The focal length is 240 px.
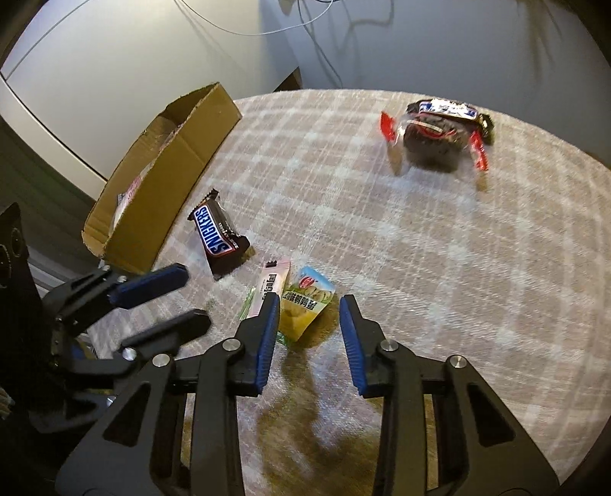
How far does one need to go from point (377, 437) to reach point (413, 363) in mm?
73

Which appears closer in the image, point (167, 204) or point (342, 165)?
point (342, 165)

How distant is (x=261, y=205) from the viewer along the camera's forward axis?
0.197 m

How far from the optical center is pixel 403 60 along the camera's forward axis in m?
0.449

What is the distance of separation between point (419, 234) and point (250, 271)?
0.399ft

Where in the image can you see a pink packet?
(269, 289)

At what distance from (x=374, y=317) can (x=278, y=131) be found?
209 mm

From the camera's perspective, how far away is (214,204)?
195mm

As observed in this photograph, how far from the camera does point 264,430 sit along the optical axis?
0.113 meters

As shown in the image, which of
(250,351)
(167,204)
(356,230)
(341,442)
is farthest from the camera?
(167,204)

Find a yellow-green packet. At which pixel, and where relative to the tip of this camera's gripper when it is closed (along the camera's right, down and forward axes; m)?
[305, 305], offset (-0.001, -0.001, -0.003)

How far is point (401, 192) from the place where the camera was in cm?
15.6

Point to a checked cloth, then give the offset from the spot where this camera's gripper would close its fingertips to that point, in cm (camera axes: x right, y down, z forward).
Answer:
(458,267), offset (9.1, -2.1, -0.9)

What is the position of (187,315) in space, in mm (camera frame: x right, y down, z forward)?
(-61, 39, 107)

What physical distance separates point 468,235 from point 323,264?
0.099 m

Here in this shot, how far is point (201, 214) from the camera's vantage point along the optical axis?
19.1 centimetres

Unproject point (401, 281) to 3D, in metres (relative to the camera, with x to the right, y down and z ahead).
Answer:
(0.057, 0.024, 0.131)

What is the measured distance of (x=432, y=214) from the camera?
14.1cm

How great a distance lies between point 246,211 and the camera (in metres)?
0.200

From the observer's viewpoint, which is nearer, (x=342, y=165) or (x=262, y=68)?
(x=342, y=165)
